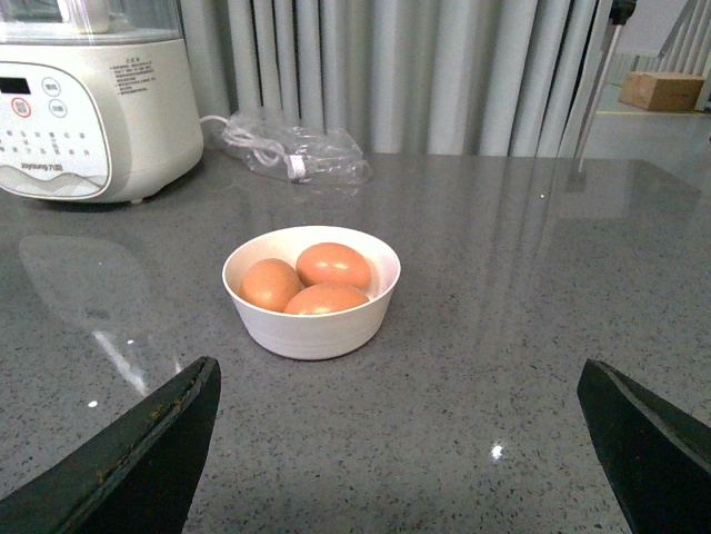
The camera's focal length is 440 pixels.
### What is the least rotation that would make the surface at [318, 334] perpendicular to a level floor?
Approx. 16 degrees.

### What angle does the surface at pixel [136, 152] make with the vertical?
Approx. 1 degree.

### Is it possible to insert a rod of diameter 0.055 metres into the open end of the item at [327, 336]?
Yep.

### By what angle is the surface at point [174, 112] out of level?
Approx. 90 degrees.

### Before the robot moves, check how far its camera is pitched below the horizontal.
Approx. 30 degrees.

